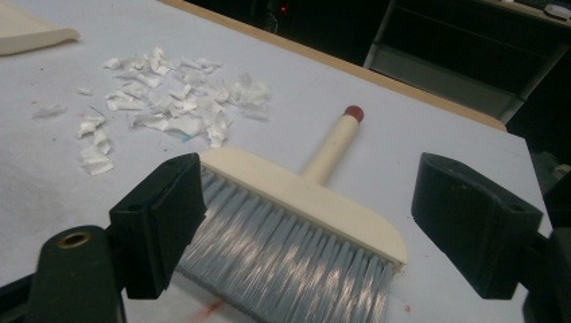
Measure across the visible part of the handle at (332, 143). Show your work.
Actual span ≈ 2.0 cm
Edge pixels: (326, 139), (344, 151)
Apparent span = sqrt((344 - 326)^2 + (151 - 139)^2) = 22 px
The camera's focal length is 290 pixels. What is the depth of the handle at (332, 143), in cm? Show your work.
Depth = focal length * actual span / apparent span = 290 * 2.0 / 22 = 26.4 cm
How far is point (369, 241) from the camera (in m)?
0.19
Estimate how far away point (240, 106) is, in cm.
31.4
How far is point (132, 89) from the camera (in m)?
0.30
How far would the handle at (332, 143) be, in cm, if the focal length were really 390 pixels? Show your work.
Depth = focal length * actual span / apparent span = 390 * 2.0 / 22 = 35.5 cm
